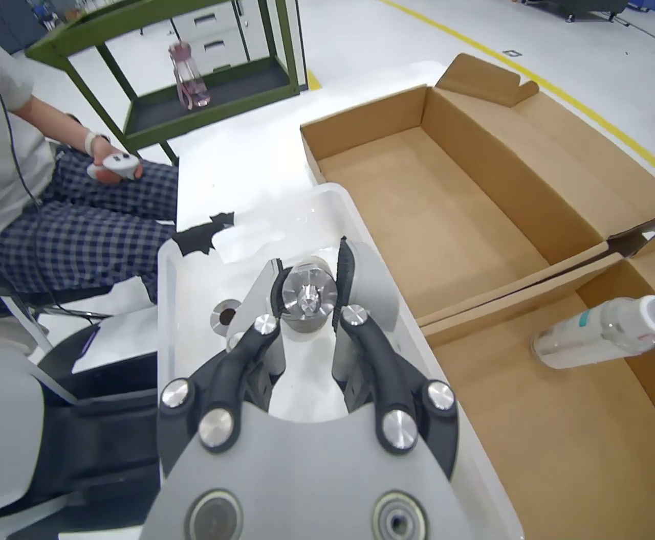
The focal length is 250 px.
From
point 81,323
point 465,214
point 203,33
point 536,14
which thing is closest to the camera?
point 465,214

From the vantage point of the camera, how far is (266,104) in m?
0.851

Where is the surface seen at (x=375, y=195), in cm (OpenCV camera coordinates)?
(8.6, -9.2, 35.1)

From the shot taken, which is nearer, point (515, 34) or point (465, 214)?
point (465, 214)

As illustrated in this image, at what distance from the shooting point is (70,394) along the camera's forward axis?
1.585ft

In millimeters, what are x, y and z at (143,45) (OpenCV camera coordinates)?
(-2207, -2742, 2917)

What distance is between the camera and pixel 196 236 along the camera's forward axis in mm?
246

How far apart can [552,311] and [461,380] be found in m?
0.125

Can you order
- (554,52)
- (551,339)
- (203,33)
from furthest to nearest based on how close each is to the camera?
(554,52) → (203,33) → (551,339)

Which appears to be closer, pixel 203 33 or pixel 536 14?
pixel 203 33

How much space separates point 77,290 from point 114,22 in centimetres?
67.3

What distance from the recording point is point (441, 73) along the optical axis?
1.593 feet

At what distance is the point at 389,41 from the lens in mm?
2031

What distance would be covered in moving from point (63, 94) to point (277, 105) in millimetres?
3586

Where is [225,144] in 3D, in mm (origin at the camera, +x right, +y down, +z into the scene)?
(-178, -226, 479)

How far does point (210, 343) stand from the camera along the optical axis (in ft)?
0.942

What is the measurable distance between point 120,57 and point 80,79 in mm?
3459

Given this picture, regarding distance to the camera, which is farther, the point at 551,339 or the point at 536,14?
the point at 536,14

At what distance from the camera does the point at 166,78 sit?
7.291 feet

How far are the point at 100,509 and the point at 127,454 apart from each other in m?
0.130

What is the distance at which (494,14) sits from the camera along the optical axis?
7.110 ft

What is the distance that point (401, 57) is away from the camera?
6.025 ft

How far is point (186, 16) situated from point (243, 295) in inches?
69.18
